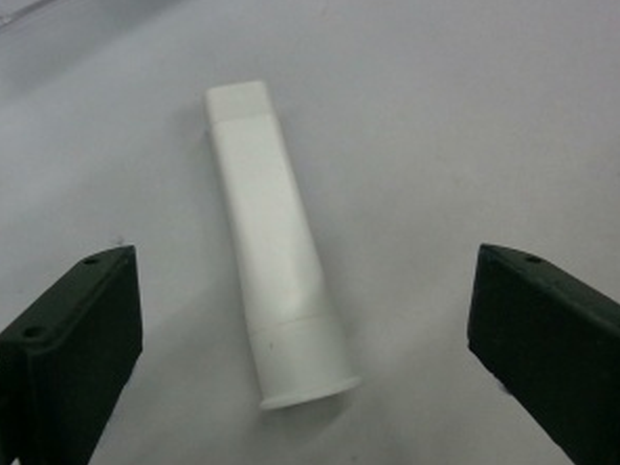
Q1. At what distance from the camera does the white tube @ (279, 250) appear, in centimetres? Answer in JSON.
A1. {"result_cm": 11.6}

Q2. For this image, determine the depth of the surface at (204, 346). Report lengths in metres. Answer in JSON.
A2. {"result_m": 0.126}

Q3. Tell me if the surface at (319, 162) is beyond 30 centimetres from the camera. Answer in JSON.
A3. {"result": false}

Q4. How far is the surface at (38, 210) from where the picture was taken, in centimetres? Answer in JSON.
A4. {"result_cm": 12.9}

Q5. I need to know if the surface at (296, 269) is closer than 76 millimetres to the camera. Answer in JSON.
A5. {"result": false}

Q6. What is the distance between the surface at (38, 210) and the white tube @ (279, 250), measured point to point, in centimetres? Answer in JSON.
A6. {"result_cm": 7.6}

